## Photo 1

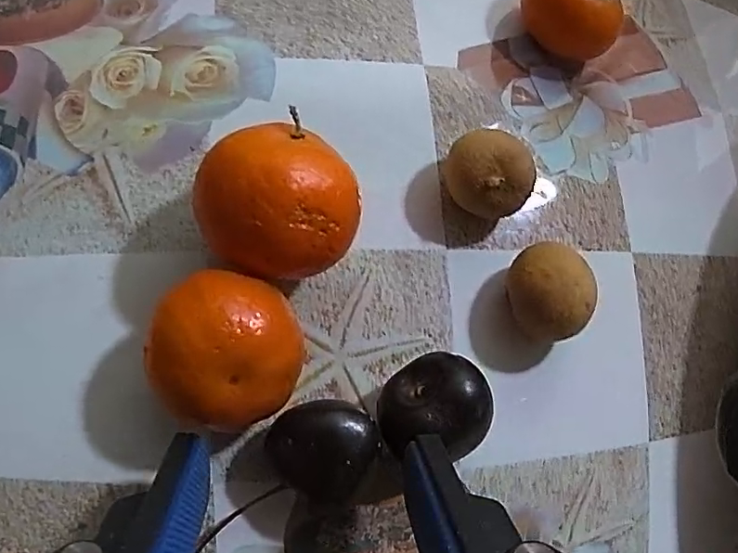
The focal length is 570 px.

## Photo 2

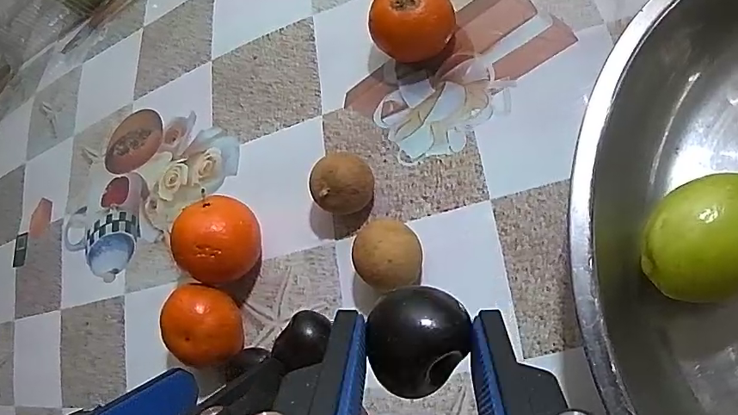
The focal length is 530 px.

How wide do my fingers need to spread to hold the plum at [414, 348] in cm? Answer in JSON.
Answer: {"result_cm": 2.4}
